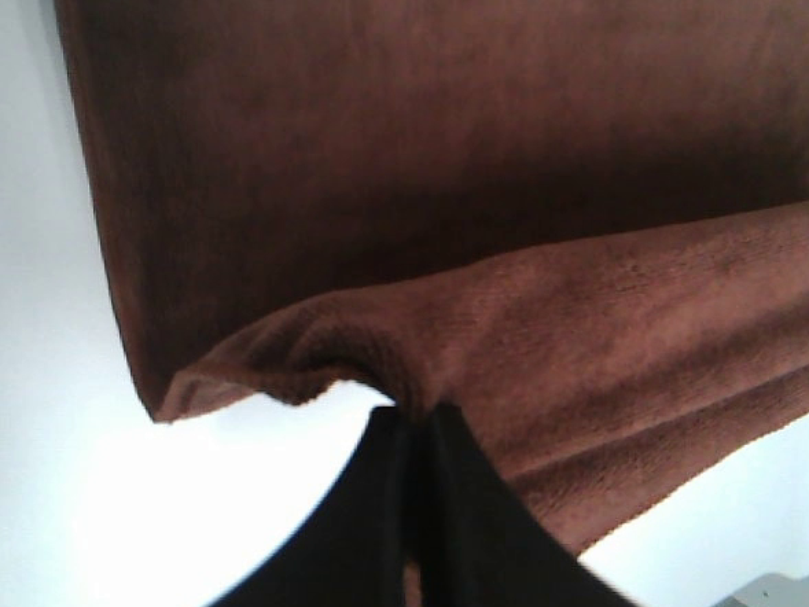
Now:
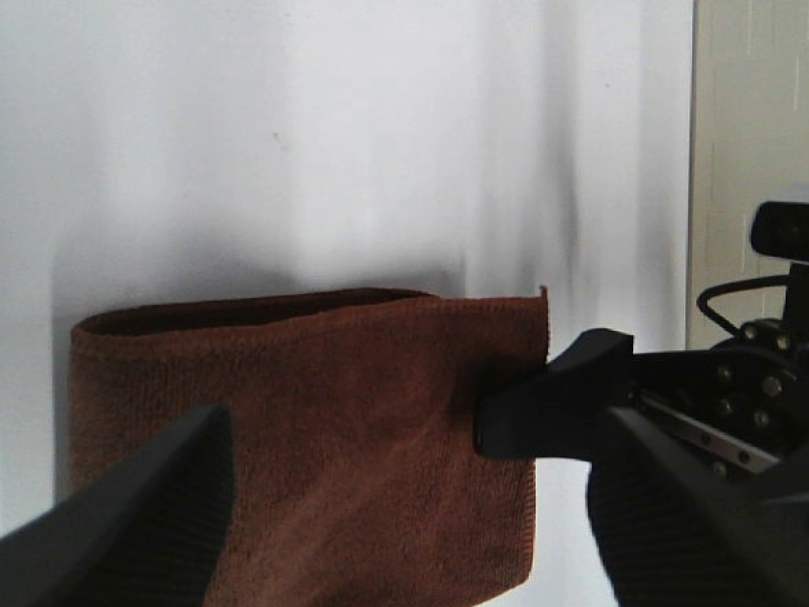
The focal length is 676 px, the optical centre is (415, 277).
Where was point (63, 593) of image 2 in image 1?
on the gripper
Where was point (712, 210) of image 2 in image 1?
out of view
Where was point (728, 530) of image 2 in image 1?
on the gripper
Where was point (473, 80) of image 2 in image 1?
out of view
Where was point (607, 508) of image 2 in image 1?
on the gripper
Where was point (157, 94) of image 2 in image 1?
out of view
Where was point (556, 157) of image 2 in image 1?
out of view
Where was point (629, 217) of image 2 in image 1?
out of view
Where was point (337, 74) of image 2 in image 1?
out of view
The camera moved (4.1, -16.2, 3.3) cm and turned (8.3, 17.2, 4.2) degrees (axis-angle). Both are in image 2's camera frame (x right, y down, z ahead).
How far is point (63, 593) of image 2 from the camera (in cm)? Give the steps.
In image 1: it moves with the camera, so can't triangulate
Estimated depth ≈ 6.5 cm
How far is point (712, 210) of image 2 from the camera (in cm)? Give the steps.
In image 1: out of view, so can't triangulate
Estimated depth ≈ 46.8 cm
